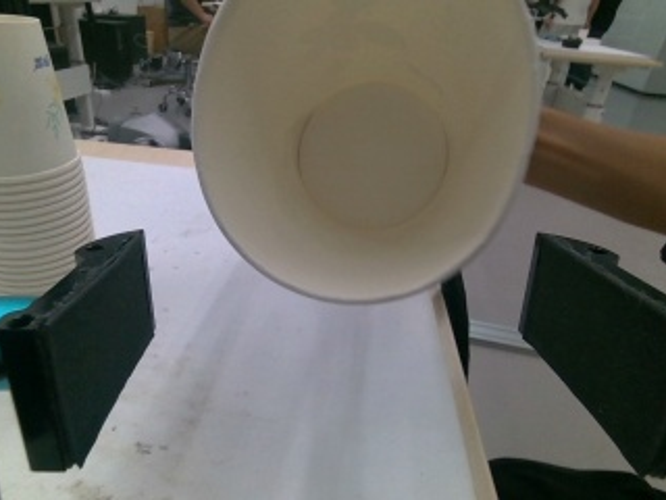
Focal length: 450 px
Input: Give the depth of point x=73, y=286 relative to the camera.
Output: 7.2 centimeters
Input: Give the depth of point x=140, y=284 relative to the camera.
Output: 9.1 centimeters
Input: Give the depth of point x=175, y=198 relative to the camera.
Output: 47.8 centimeters
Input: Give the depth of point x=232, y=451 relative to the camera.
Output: 22.4 centimeters
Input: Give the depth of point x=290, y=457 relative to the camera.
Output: 22.6 centimeters
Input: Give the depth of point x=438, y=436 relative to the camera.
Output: 25.1 centimeters
